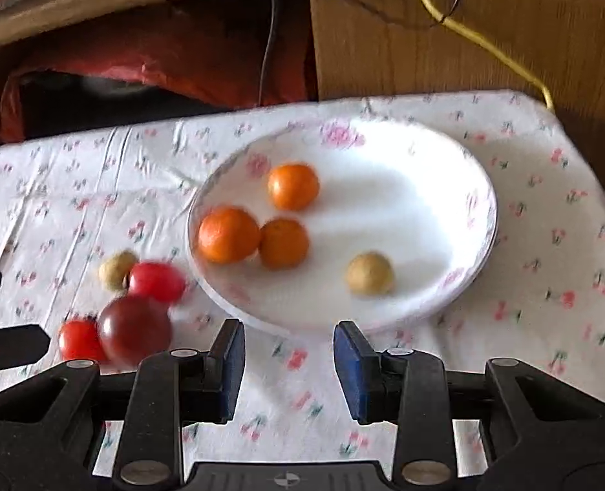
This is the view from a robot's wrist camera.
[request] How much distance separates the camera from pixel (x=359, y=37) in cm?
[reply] Around 36.9 centimetres.
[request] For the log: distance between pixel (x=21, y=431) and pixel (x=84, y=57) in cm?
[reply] Around 49.6 centimetres.
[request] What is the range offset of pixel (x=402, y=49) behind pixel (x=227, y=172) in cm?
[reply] Around 5.2 centimetres.
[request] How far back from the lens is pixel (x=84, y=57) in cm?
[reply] Around 45.3 centimetres.
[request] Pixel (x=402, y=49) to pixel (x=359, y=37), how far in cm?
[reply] Around 3.7 centimetres.
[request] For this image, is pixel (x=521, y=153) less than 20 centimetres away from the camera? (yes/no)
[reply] No.
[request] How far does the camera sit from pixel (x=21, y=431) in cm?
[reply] Around 5.9 centimetres.
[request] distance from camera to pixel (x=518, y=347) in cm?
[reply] Around 23.3 centimetres.
